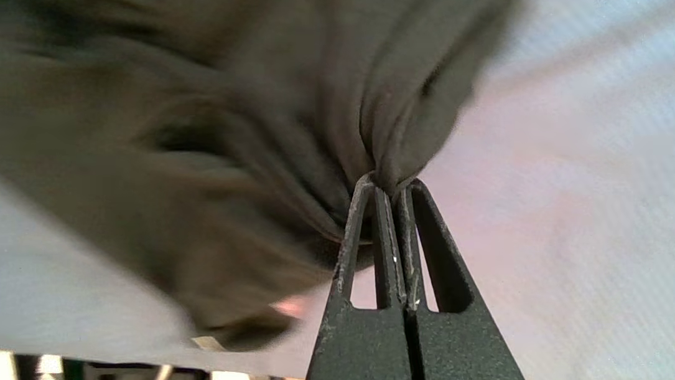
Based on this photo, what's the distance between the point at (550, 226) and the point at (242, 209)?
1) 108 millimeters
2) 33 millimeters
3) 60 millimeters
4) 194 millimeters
4
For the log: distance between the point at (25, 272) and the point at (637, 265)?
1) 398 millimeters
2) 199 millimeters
1
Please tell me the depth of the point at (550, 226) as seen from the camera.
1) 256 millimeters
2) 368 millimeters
1
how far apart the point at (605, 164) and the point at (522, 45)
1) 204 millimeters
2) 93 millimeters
2
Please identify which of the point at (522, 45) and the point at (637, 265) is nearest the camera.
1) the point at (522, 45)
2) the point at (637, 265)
1
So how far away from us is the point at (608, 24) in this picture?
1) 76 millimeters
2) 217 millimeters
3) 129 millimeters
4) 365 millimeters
2
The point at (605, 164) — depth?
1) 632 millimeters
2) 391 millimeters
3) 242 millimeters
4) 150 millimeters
3
